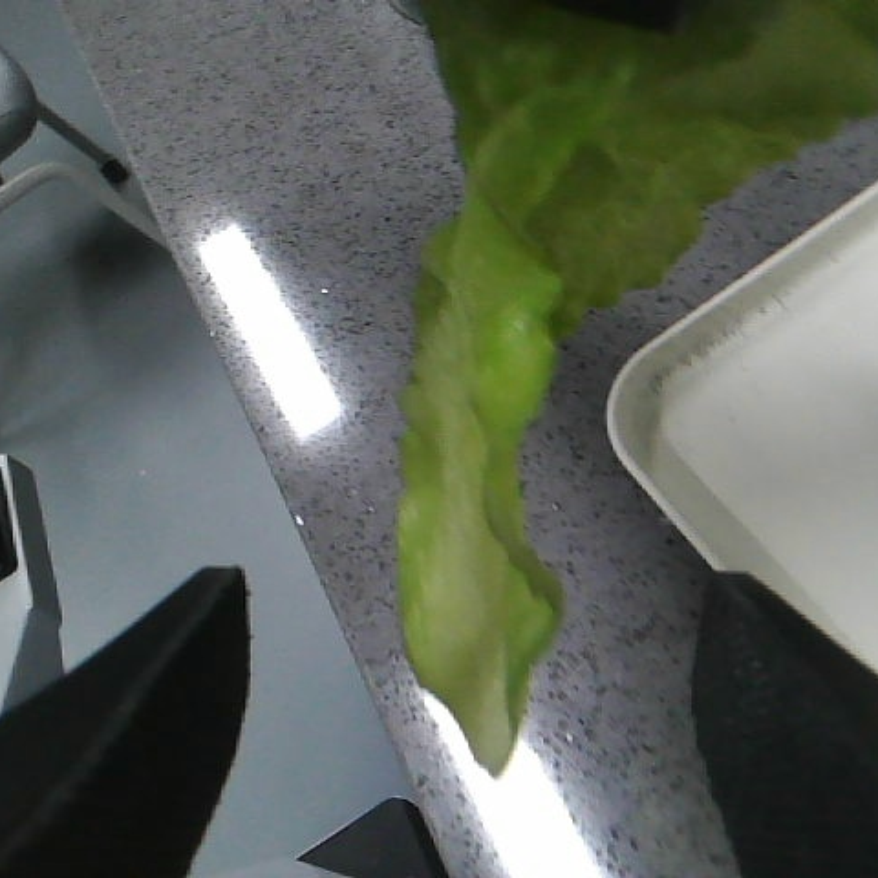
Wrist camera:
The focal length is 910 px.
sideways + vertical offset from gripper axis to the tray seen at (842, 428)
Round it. To center the tray seen at (842, 428) on the tool axis, the gripper moves 12 centimeters to the right and 4 centimeters down.
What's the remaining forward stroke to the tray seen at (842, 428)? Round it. Along the gripper's pointing direction, the tray seen at (842, 428) lies ahead of the fingertips by 17 centimeters.
